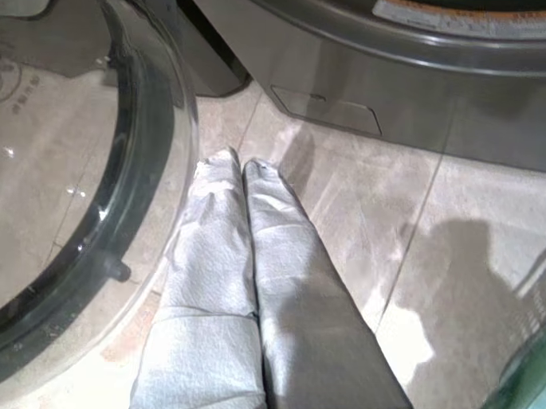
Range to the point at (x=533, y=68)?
0.520 m
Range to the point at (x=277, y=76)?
0.697 m
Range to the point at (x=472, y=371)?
0.754 m
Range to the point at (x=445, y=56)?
0.539 m
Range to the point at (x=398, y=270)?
0.816 m
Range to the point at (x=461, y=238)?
0.804 m
